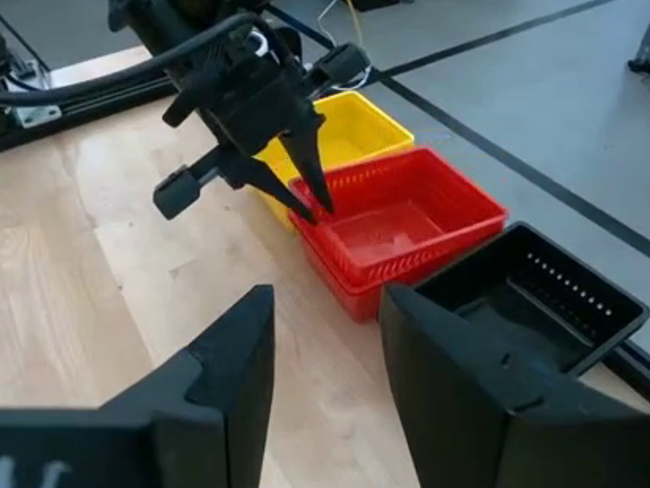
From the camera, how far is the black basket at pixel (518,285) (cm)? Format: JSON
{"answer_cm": 42.9}

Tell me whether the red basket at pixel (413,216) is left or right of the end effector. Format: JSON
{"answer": "right"}

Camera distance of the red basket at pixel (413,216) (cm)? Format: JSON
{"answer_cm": 50.4}

